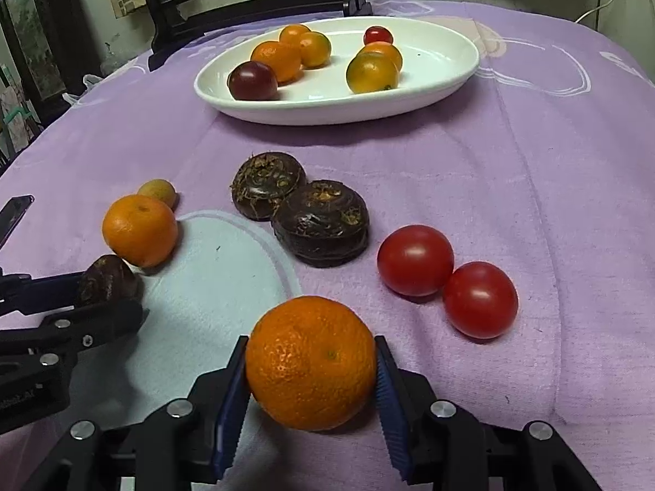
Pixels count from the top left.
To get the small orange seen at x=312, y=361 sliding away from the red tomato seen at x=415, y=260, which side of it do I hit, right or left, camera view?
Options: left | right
right
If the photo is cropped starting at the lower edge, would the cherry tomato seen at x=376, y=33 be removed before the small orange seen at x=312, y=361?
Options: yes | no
no
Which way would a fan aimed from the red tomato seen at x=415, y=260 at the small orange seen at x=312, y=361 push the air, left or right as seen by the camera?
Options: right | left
left
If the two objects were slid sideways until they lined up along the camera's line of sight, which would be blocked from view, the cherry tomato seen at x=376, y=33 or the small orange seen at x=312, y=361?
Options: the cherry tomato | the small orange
the cherry tomato
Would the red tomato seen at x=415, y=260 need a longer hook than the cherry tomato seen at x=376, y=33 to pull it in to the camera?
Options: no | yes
no
